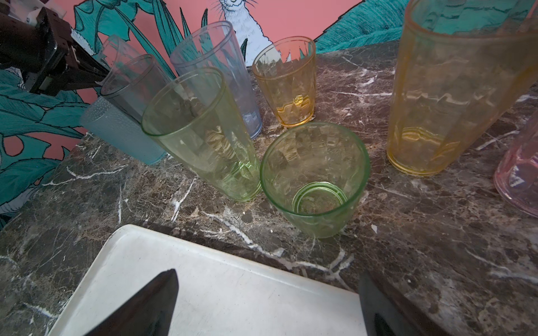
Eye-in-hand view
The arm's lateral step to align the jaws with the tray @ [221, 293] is 5.0 centimetres to the left.
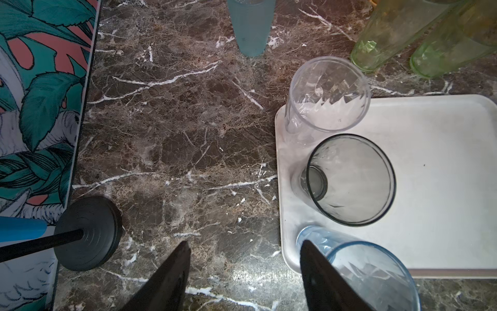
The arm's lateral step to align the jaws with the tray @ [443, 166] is 33.7 centimetres to the right.
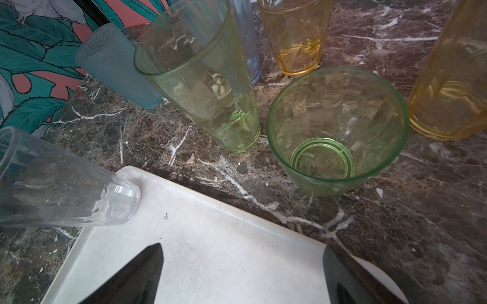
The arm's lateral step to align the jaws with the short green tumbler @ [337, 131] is 9.8 centimetres to the right.
